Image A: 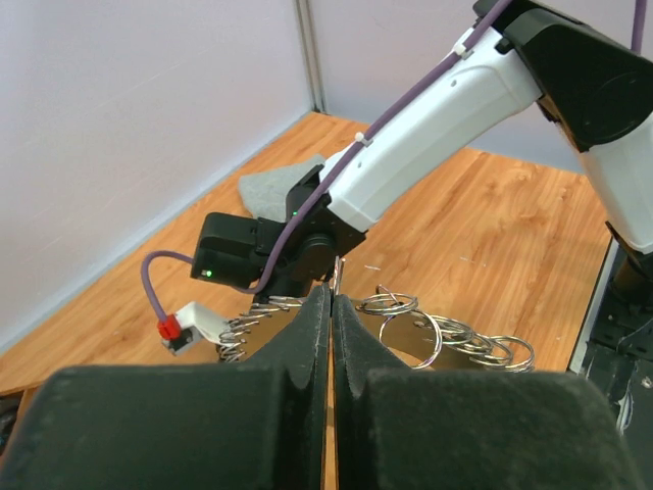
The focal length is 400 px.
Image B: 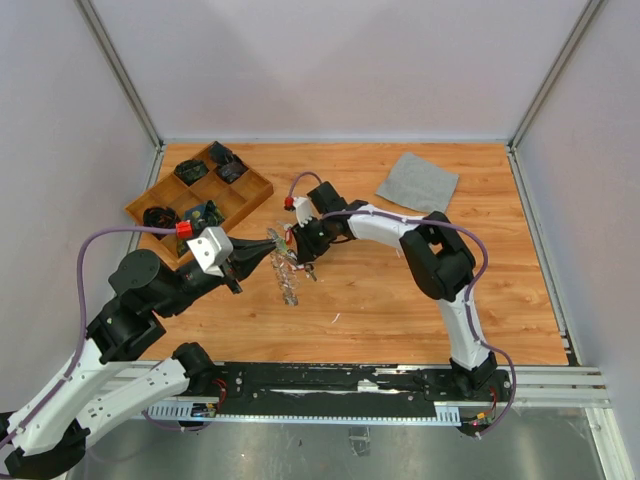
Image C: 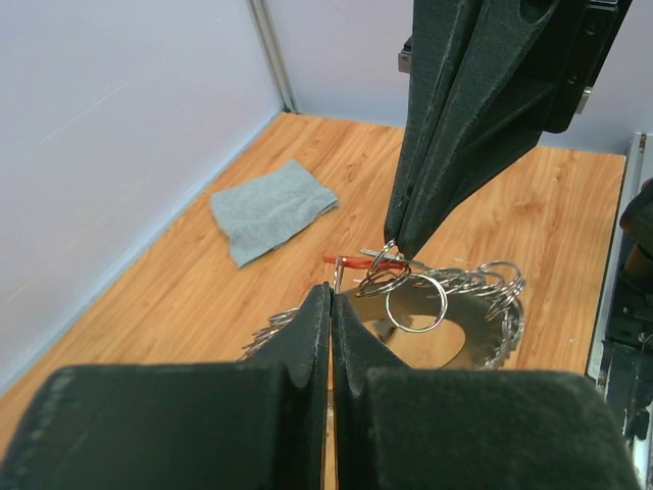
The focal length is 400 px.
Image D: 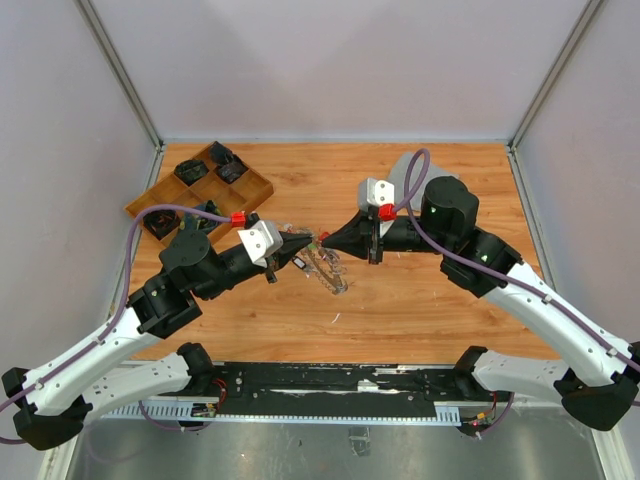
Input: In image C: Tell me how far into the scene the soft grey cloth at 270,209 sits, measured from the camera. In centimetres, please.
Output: 70.0 centimeters
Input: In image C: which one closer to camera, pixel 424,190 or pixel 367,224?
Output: Pixel 424,190
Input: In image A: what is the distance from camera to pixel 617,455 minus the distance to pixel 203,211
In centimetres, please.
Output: -76.2 centimeters
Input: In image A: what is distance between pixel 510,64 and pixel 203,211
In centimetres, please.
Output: 65.0 centimeters
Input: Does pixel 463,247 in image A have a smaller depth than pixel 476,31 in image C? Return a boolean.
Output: False
